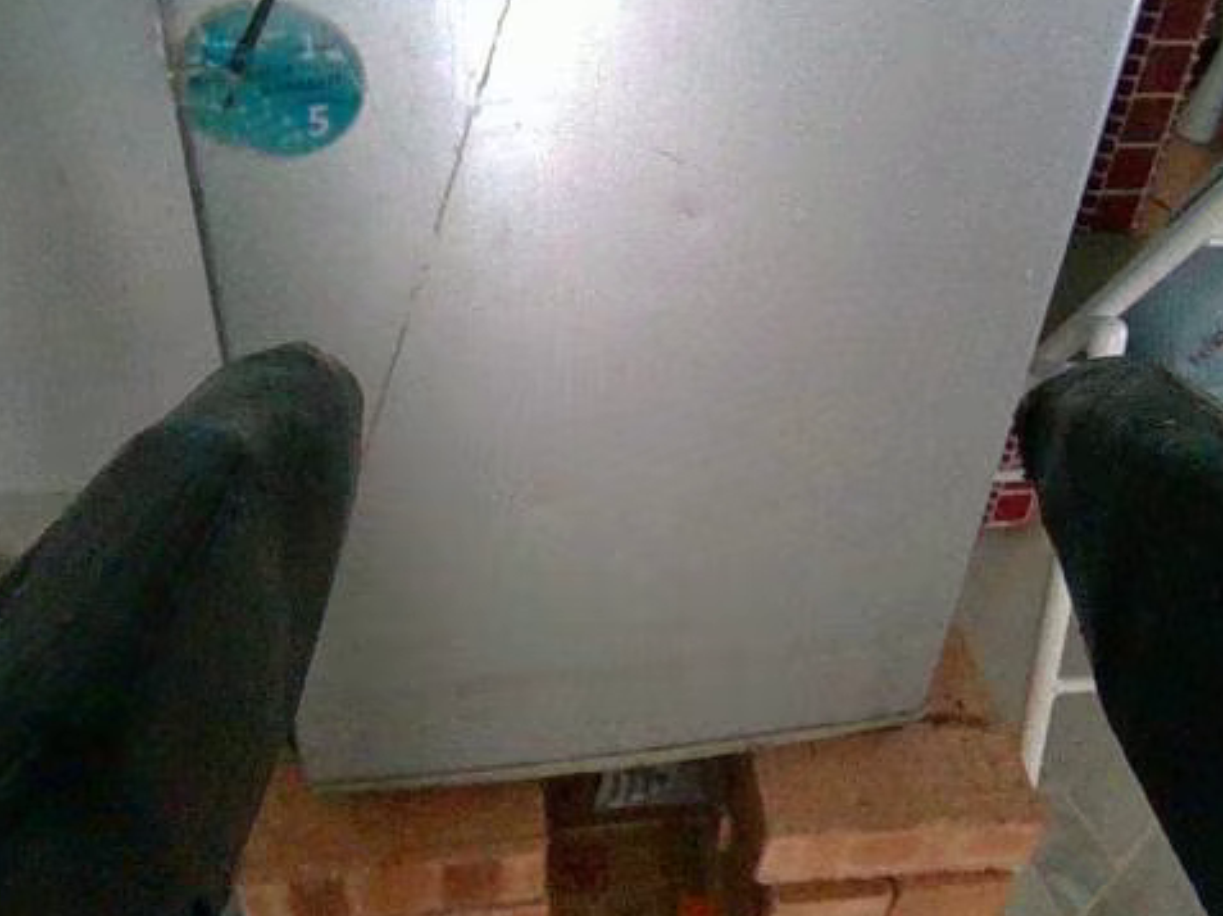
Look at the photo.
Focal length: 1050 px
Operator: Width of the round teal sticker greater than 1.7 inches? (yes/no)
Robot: Yes
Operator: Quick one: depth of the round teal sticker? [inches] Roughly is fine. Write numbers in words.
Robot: Eighteen inches
